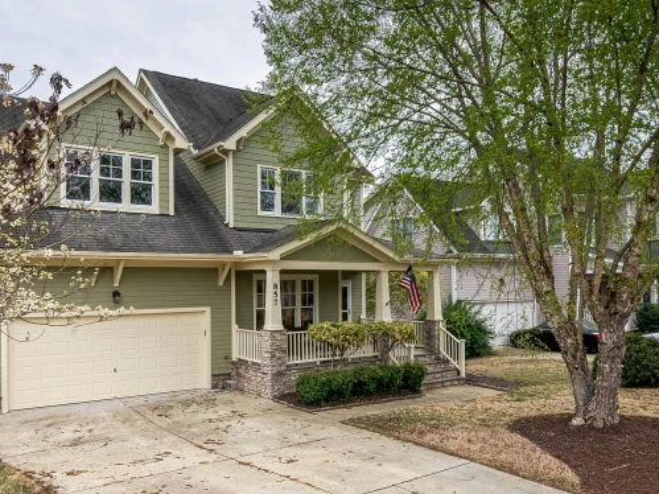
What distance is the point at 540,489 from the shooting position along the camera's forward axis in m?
6.70

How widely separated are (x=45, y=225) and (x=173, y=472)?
3.56m

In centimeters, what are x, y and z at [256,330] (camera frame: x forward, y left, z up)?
(1354, 176, -204)

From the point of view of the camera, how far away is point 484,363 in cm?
1817

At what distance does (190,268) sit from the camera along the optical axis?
43.4 ft

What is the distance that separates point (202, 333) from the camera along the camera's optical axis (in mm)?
13439

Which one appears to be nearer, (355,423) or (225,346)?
(355,423)

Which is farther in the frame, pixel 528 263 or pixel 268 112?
pixel 268 112

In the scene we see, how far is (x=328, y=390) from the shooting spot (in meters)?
11.7

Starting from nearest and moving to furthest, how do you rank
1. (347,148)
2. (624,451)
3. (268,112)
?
(624,451)
(347,148)
(268,112)

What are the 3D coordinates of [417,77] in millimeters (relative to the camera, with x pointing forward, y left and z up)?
(8798, -1352, 2583)

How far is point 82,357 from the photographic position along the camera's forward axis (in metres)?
11.9

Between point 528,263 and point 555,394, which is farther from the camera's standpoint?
point 555,394

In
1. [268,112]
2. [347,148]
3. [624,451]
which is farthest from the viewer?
[268,112]

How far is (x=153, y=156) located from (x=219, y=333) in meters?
4.52

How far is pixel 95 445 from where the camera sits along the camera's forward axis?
858cm

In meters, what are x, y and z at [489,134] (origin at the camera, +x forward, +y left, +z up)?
(8.35, -2.33, 1.63)

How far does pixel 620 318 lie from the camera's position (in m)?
8.62

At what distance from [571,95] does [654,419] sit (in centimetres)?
581

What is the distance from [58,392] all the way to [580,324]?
10.1m

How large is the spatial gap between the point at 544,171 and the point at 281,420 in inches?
246

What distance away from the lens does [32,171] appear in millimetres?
4931

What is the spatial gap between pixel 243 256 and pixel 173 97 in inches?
262
